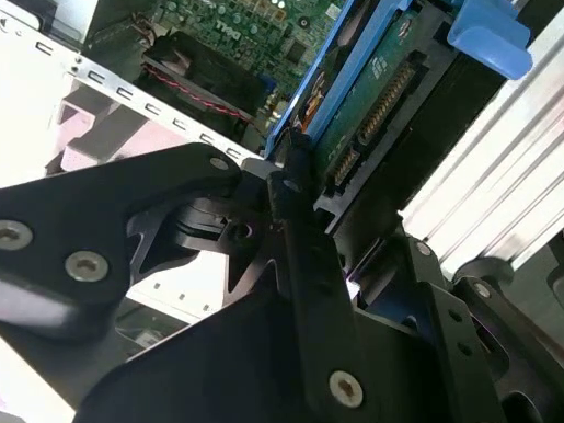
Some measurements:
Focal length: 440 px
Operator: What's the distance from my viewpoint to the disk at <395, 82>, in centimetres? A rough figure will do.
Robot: 11
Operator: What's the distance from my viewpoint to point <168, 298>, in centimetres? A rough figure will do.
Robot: 67
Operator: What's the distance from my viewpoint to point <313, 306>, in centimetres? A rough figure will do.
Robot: 8
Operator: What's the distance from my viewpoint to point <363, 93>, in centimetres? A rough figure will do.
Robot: 13
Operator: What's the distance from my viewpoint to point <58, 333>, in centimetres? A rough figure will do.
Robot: 7
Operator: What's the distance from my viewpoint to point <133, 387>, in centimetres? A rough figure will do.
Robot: 6
